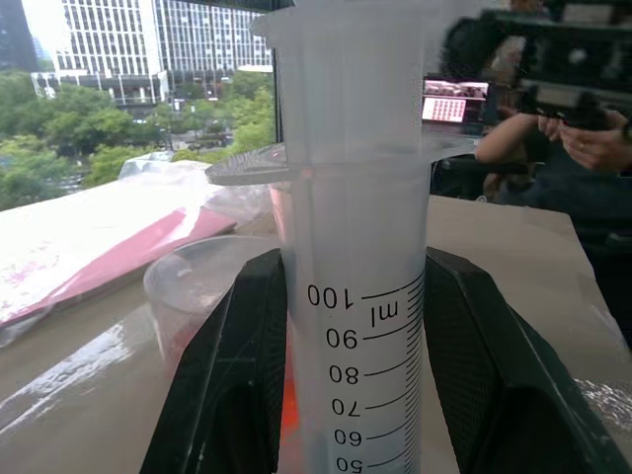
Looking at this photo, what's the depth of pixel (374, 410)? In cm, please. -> About 9.2 centimeters
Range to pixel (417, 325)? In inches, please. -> About 3.5 inches
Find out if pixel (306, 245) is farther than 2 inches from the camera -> Yes
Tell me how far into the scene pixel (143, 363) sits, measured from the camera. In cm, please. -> About 28.4 centimeters
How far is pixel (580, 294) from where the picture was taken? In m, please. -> About 0.377 meters
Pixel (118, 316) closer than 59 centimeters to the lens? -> Yes
